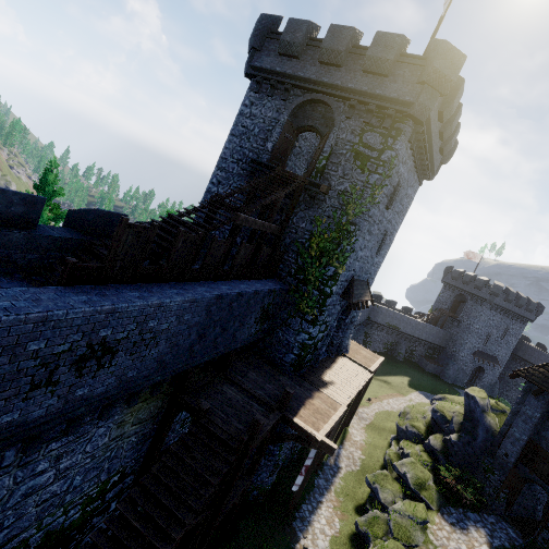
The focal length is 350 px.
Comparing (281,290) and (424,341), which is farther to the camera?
(424,341)

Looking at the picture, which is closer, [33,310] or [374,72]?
[33,310]

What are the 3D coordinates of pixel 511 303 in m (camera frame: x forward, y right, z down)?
(54.83, 37.18, 4.34)

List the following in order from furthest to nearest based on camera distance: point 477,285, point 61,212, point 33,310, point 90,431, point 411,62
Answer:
point 477,285, point 61,212, point 411,62, point 90,431, point 33,310

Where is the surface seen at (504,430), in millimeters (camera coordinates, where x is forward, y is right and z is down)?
(21585, 13930, 9355)

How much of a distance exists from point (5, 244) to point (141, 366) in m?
4.68

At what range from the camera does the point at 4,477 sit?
7892 millimetres

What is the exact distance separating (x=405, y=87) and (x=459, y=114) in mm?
5942

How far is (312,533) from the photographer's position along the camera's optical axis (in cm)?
1728

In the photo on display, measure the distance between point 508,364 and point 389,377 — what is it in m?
30.7

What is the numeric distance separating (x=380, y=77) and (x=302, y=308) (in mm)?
11906

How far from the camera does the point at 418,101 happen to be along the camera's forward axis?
50.2ft

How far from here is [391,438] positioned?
88.3 feet

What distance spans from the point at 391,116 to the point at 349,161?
281 cm

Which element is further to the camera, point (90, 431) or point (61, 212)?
point (61, 212)

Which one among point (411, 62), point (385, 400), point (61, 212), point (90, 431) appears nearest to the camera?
point (90, 431)

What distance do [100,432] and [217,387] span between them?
4.74 metres

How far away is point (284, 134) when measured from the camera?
61.6ft

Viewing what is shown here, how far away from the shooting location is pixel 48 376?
6903 mm

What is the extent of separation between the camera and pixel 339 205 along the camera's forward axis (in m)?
17.4

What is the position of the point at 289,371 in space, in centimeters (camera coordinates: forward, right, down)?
(1824, 77, 495)

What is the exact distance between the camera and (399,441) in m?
25.2

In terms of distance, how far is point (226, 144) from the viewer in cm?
2059
